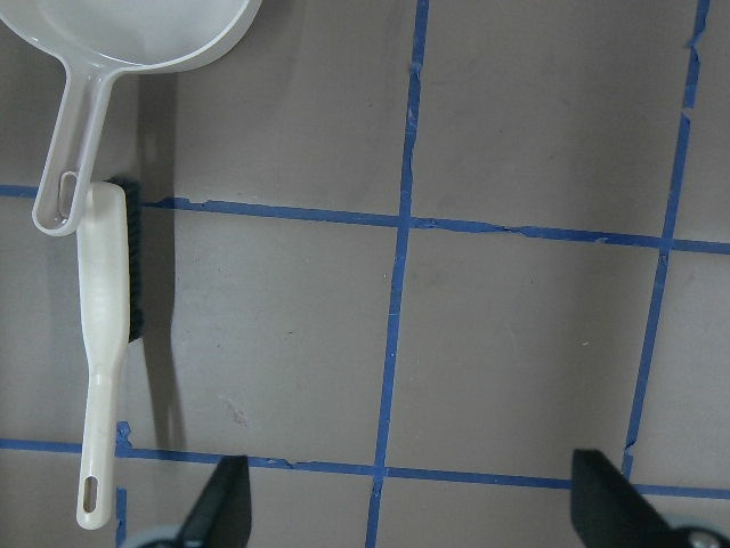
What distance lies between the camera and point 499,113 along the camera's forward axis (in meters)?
0.46

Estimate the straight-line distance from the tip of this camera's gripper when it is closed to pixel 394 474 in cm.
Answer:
37.6

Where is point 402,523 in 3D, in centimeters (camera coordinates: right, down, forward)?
(3.4, 24.4, 51.9)

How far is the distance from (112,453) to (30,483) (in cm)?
14.9

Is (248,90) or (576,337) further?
(576,337)

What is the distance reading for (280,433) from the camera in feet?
1.65

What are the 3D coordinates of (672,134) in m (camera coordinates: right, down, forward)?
(0.267, -0.123, 0.464)

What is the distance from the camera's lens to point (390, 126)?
461 mm

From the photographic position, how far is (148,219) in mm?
471

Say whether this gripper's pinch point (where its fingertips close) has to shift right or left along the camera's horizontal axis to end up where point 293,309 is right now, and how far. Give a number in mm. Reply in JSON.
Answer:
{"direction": "left", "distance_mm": 79}

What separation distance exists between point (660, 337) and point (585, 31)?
28.2cm

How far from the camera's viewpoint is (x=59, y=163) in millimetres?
386

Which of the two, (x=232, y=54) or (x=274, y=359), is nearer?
(x=232, y=54)

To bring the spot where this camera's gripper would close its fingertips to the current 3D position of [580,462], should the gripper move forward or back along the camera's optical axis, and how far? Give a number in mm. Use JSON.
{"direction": "back", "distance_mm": 20}

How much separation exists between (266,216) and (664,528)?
40.5 cm

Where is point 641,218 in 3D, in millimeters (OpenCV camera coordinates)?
(246, -50, 475)

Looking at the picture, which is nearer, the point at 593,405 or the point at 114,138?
the point at 114,138

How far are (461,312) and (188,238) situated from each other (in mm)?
255

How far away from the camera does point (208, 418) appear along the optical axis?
19.68 inches

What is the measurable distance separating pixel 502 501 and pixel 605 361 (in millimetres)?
168

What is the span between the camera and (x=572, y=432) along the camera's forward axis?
0.51 m

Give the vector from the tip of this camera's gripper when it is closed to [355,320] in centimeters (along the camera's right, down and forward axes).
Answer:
(-2.3, -1.5, 32.7)

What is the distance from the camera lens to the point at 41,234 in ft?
1.55

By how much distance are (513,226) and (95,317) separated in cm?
36.1

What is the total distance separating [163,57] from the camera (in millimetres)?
450
